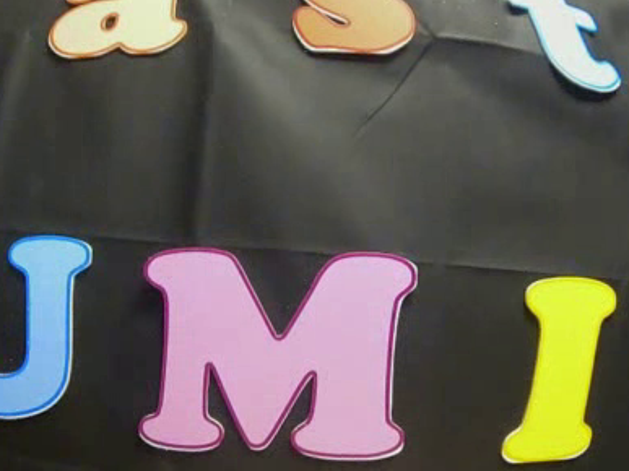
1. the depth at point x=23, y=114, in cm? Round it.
67
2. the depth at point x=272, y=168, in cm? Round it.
68
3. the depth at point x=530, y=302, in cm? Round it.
66
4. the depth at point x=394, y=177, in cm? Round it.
69
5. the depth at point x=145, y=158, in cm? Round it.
68
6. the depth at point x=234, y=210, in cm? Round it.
67
